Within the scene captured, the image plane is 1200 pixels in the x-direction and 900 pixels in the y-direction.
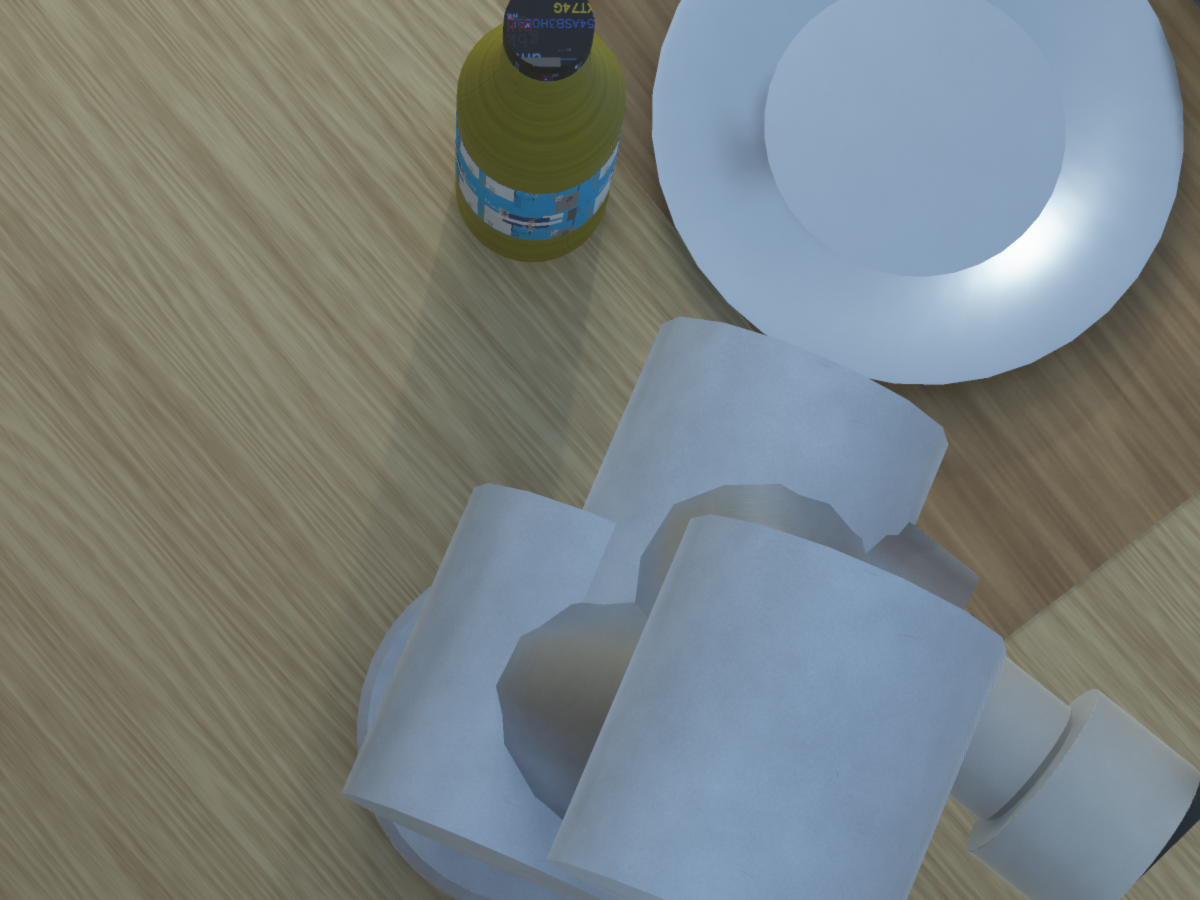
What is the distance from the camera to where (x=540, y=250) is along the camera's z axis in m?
1.388

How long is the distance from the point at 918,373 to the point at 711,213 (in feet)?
0.332

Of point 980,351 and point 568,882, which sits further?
point 980,351

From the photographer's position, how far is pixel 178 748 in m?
1.371

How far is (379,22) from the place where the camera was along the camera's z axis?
1.420 metres

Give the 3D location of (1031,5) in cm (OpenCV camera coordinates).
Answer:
(17.0, -17.5, 142.4)

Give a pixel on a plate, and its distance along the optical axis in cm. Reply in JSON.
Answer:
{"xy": [919, 171], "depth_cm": 141.5}

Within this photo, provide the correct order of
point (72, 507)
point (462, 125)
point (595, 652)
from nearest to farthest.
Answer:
point (595, 652) < point (462, 125) < point (72, 507)

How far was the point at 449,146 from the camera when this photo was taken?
1414 mm

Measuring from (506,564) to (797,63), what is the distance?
1.055ft

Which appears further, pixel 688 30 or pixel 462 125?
pixel 688 30

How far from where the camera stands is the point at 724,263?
139.6 cm

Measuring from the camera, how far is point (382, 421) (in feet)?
4.577

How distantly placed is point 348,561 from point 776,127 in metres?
0.238

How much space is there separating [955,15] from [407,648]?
0.379 m

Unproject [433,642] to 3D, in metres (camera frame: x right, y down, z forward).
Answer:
(-0.055, 0.064, 1.192)

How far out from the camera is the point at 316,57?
1.417 meters

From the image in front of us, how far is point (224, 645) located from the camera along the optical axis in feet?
4.523
